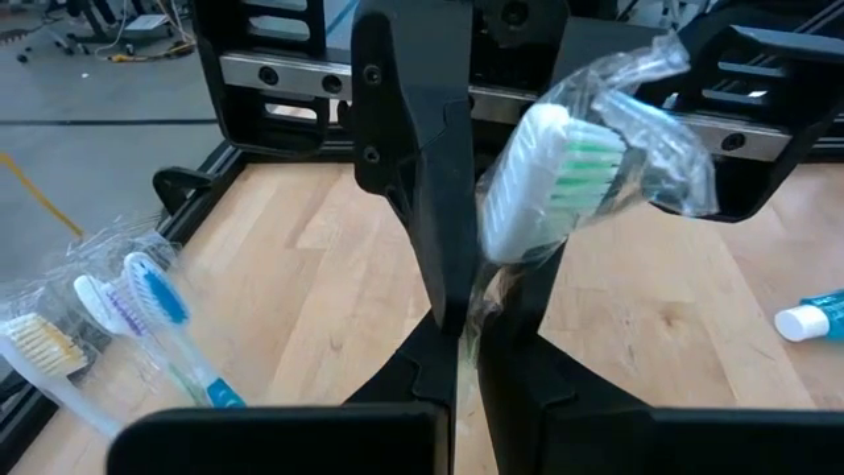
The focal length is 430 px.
Prompt: Aligning with the small blue bottle. Lateral correction? Vertical correction?
A: right: 0.261 m, then down: 0.098 m B: left: 0.261 m, then down: 0.098 m C: left: 0.261 m, then up: 0.098 m D: right: 0.261 m, then up: 0.098 m
Response: A

Prompt: how far is the toothbrush at (45, 356) off the gripper line vertically in the hand cam
A: down: 0.042 m B: up: 0.042 m
Response: A

